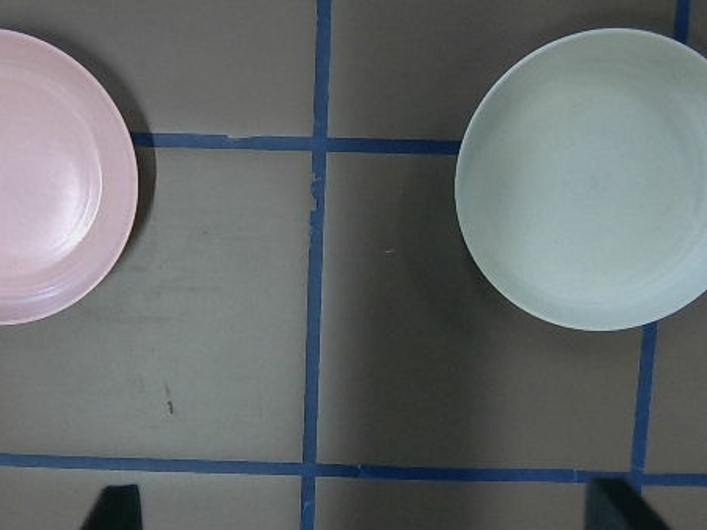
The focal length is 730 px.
The camera's distance to the spot at (435, 377) comes out to 0.559 meters.
Measured point to point, the spot at (344, 168) and the spot at (543, 449) are 0.263 meters apart.
Measured in 3D, the distance from the spot at (24, 339) to the spot at (146, 301) is 0.098 meters.
From the lens, the spot at (585, 449) is about 0.576 meters away.
The estimated distance from the spot at (435, 377) to the spot at (585, 449) is 0.129 meters.
